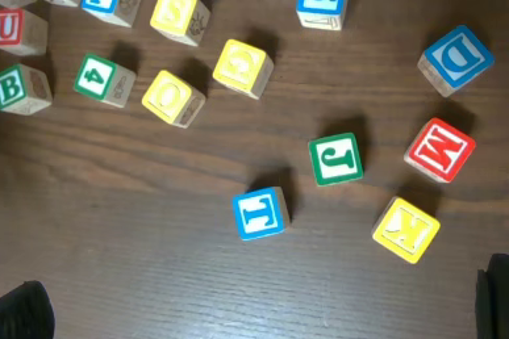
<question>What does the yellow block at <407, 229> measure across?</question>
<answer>About 3.2 cm.</answer>
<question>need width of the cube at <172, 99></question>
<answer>About 3.9 cm.</answer>
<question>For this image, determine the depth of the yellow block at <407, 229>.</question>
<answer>About 26.0 cm.</answer>
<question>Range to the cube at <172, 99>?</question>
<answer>About 30.4 cm.</answer>
